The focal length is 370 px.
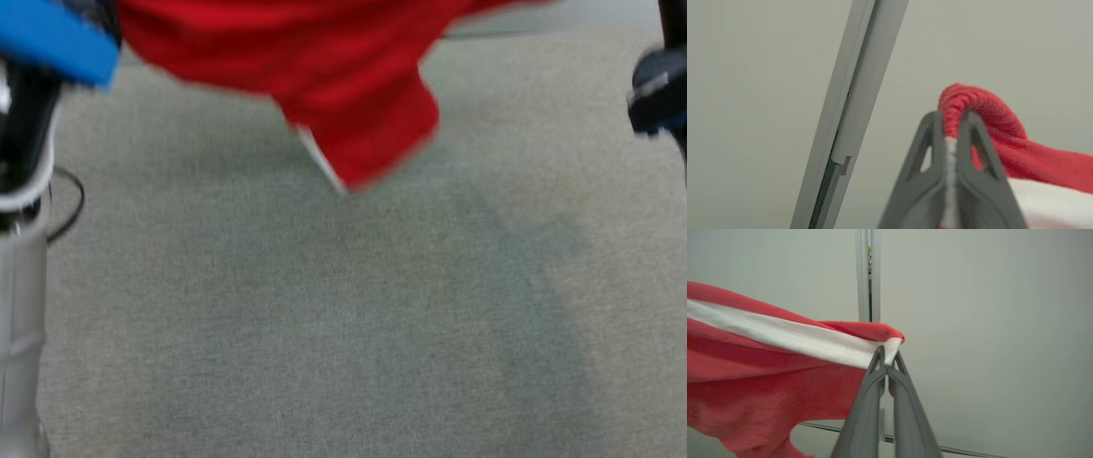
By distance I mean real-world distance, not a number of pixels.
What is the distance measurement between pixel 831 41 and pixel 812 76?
52mm

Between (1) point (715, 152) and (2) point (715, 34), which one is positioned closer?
(2) point (715, 34)

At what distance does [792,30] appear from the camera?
47.5 cm

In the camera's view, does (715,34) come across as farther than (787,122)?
No

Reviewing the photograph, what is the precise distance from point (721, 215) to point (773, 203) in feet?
0.208

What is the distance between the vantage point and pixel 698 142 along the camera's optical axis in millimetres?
491

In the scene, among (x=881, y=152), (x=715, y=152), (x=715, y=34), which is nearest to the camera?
(x=715, y=34)

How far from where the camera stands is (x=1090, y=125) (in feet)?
2.398

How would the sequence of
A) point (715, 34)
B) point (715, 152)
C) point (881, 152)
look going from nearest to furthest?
1. point (715, 34)
2. point (715, 152)
3. point (881, 152)

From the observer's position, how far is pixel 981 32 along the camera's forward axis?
0.563 metres

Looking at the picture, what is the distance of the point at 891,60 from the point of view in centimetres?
53.8

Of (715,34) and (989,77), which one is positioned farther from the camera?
(989,77)

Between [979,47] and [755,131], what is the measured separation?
34.0cm

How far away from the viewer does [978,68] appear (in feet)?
1.927

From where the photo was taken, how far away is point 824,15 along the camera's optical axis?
480mm

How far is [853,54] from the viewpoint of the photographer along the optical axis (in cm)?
51.5

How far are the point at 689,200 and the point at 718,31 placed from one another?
0.220 meters

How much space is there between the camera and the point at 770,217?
1.858ft

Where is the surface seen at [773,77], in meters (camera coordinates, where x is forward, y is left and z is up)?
(0.490, 0.140, 0.046)

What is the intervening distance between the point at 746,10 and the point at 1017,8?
0.386 meters

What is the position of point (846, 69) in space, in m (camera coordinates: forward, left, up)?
(0.520, 0.056, 0.061)

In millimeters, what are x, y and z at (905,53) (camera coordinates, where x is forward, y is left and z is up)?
(540, -23, 88)

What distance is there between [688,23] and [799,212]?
295 mm
